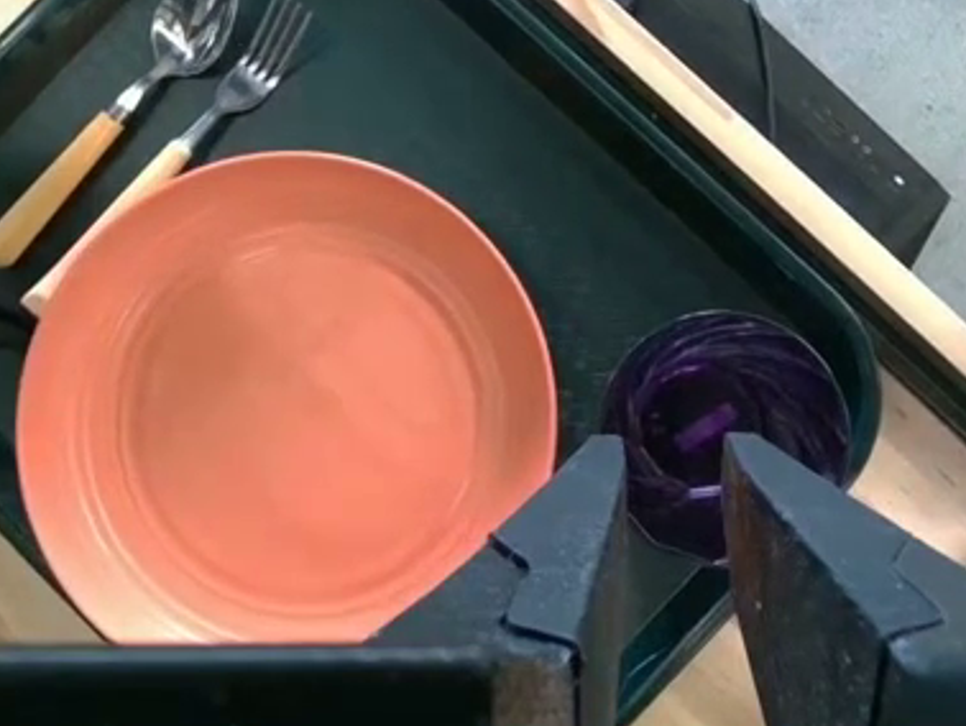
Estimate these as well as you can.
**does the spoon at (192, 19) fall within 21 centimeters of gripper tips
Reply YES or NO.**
NO

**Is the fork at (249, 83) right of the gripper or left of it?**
Easy: left.

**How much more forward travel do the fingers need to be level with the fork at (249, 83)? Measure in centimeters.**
About 34.0 centimeters, forward only.

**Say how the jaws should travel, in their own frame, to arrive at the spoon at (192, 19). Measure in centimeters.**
It's 21.9 centimeters to the left, 5.5 centimeters up and 34.5 centimeters forward.

